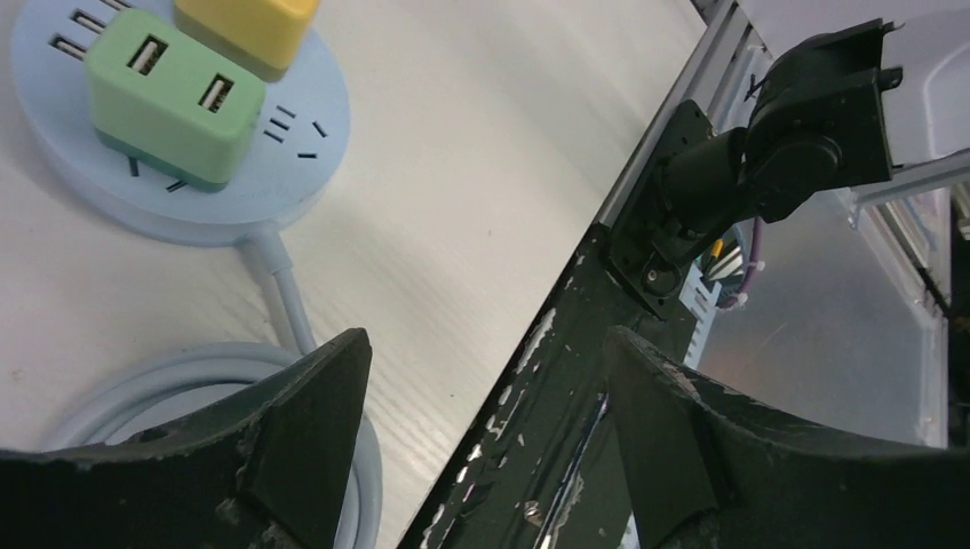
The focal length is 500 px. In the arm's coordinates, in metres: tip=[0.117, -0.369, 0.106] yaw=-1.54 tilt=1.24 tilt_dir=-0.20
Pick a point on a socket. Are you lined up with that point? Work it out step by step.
Socket: at (101, 176)
Going straight down, the gripper lands at: (371, 366)
Error right in the image ≈ -0.105 m
Error up in the image ≈ 0.051 m
Image right, in the arm's axes = (cos(yaw), sin(yaw)) = (cos(-1.54), sin(-1.54)) = (0.031, -1.000)
Image up, in the arm's axes = (-sin(yaw), cos(yaw)) = (1.000, 0.031)
Move = error right × image right + error up × image up = -0.105 × (0.031, -1.000) + 0.051 × (1.000, 0.031) = (0.048, 0.107) m
Goal = tip + move = (0.117, -0.369) + (0.048, 0.107) = (0.165, -0.262) m
Length of the move = √(0.048² + 0.107²) = 0.117 m
Lined up (within 0.02 m)? 0.117 ≥ 0.02, so no
